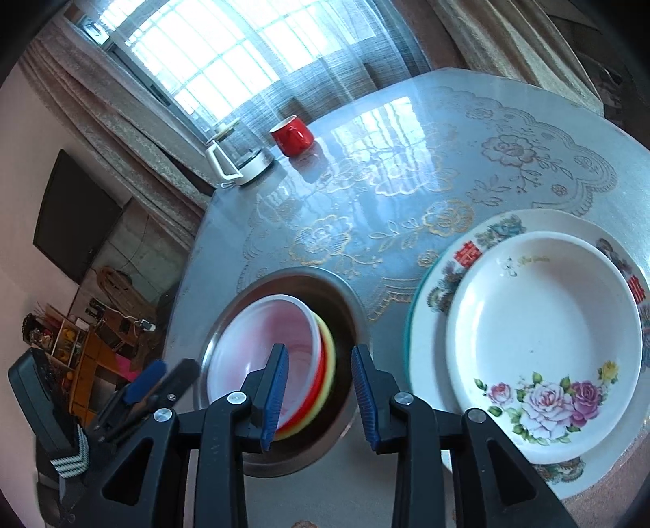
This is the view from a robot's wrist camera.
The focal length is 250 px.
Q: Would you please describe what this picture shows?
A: A black two-fingered gripper is held over a glossy, flower-patterned table with nested bowls, floral dishes, a red mug and a small glass pitcher, in a room with a curtained window and a wall-mounted screen.
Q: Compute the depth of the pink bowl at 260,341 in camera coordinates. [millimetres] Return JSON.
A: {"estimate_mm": 213}
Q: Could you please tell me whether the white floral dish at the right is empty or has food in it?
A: It is empty.
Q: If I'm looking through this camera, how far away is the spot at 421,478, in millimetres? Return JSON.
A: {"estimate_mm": 43}
